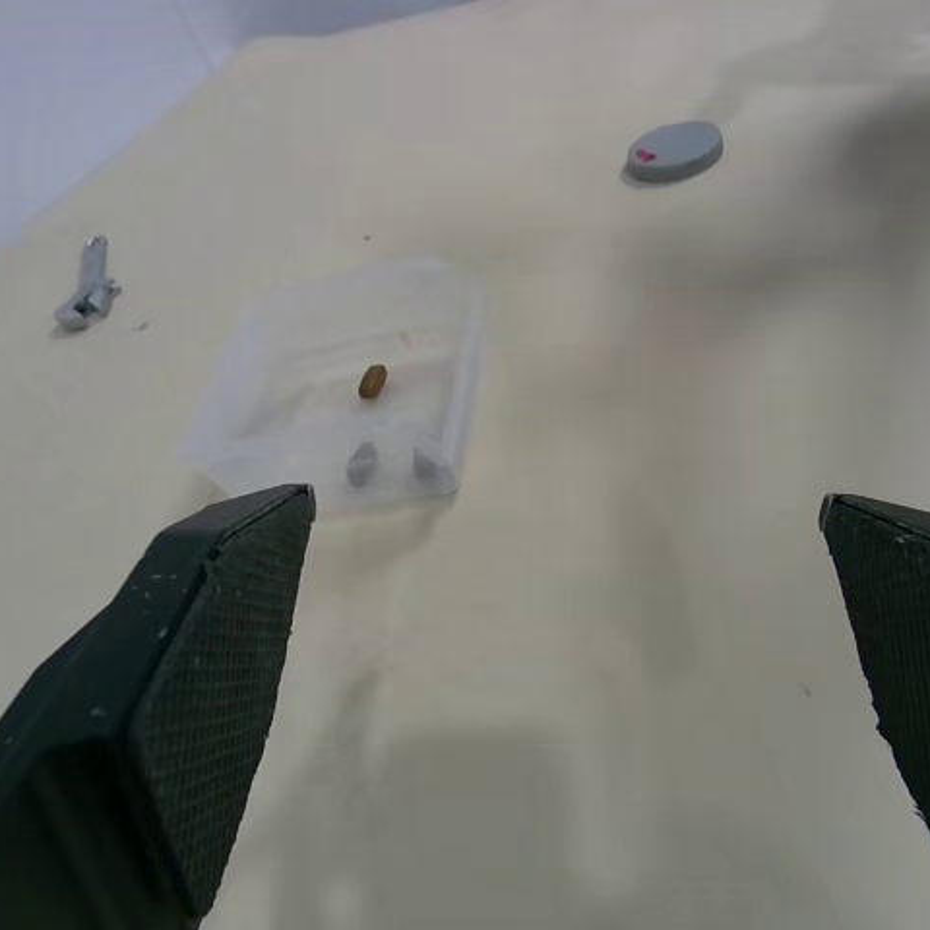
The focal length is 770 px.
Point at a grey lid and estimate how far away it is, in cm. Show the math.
Pixel: (675, 154)
Edge pixels: (629, 159), (723, 145)
Apparent size = √((723 - 629)² + (159 - 145)²) = 95 px
Real size ≈ 4.9 cm
Distance = focal length · real size / apparent size = 770 · 4.9 / 95 = 39.7 cm
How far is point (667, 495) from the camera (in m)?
0.25
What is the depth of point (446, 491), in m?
0.28
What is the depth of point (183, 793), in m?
0.07
